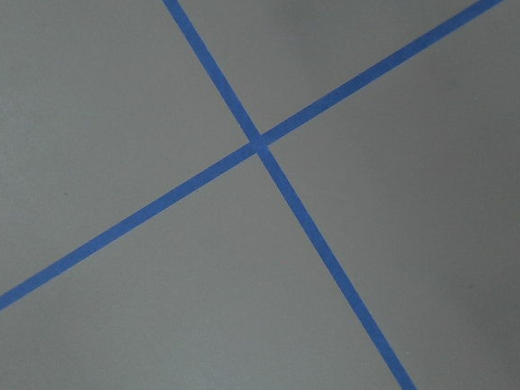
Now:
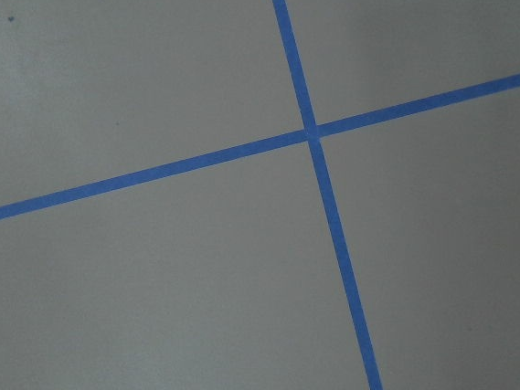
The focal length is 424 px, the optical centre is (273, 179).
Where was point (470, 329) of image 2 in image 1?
[471, 286]
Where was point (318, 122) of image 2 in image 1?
[261, 131]
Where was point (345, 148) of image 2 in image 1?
[296, 148]
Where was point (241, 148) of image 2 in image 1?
[194, 180]
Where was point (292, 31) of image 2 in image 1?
[208, 50]
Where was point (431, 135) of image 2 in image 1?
[375, 110]
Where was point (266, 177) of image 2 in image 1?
[227, 201]
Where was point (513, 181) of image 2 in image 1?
[468, 130]
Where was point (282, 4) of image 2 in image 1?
[190, 26]
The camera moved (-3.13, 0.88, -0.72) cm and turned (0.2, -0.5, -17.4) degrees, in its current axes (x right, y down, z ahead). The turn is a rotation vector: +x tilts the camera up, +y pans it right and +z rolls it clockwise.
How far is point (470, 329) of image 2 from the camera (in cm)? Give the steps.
Same point in image 1: (471, 286)
Lens distortion: small
With the camera's turn undone = (471, 286) rotated by (-0.2, 0.5, 17.4) degrees = (434, 343)
Disparity in x = 434 − 470 = -36 px
Pixels from centre = 434 − 273 = 161 px
Depth = (focal length × move right − pixels from centre × move ahead) ÷ disparity = (424 × (-3.13) − 161 × (-0.72)) ÷ (-36) = (-1327.12 − (-115.92)) ÷ (-36) = -1211.2 ÷ (-36) = 33.6 cm
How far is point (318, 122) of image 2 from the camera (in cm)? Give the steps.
Same point in image 1: (261, 131)
Lens distortion: small
With the camera's turn undone = (261, 131) rotated by (-0.2, 0.5, 17.4) degrees = (279, 132)
Disparity in x = 279 − 318 = -39 px
Pixels from centre = 279 − 273 = 6 px
Depth = (focal length × move right − pixels from centre × move ahead) ÷ disparity = (424 × (-3.13) − 6 × (-0.72)) ÷ (-39) = (-1327.12 − (-4.32)) ÷ (-39) = -1322.8 ÷ (-39) = 33.9 cm
